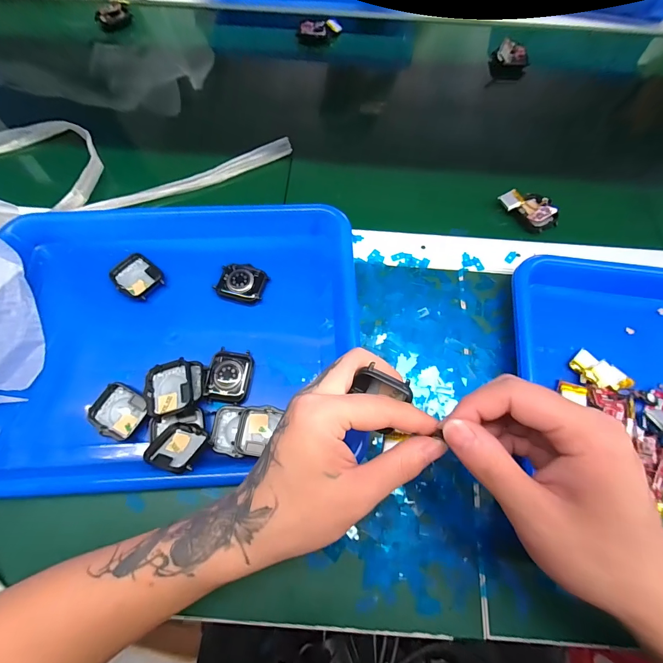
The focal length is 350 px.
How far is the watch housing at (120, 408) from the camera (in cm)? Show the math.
Edges: (138, 391), (100, 434)
True size ≈ 4.7 cm
Apparent size = √((138 - 100)² + (434 - 391)²) = 57 px
Depth = focal length · true size / apparent size = 350 · 4.7 / 57 = 28.9 cm
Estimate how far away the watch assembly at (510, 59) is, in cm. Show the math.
Edges: (508, 38), (508, 81)
True size ≈ 6.0 cm
Apparent size = 81 - 38 = 43 px
Depth = focal length · true size / apparent size = 350 · 6.0 / 43 = 48.8 cm
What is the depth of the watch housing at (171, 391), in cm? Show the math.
Edges: (168, 362), (168, 415)
True size ≈ 4.4 cm
Apparent size = 415 - 362 = 53 px
Depth = focal length · true size / apparent size = 350 · 4.4 / 53 = 29.1 cm
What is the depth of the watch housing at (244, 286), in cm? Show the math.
Edges: (220, 274), (263, 292)
True size ≈ 4.4 cm
Apparent size = √((263 - 220)² + (292 - 274)²) = 47 px
Depth = focal length · true size / apparent size = 350 · 4.4 / 47 = 32.8 cm
